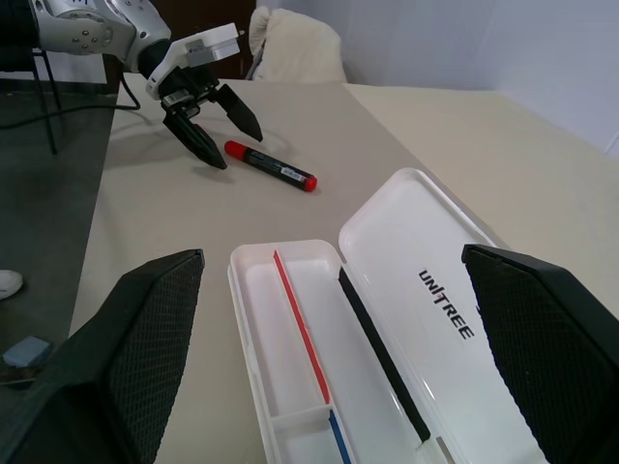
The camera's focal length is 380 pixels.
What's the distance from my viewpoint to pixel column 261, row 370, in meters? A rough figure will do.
Somewhere near 0.24 meters.

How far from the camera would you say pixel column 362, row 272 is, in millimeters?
282 millimeters or so.

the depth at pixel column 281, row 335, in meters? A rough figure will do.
The camera is 0.26 meters from pixel column 281, row 335.

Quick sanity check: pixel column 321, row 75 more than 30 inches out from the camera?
yes

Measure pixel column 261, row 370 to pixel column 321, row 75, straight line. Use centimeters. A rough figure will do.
roughly 91 centimeters

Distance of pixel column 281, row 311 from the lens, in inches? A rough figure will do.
Depth: 11 inches.

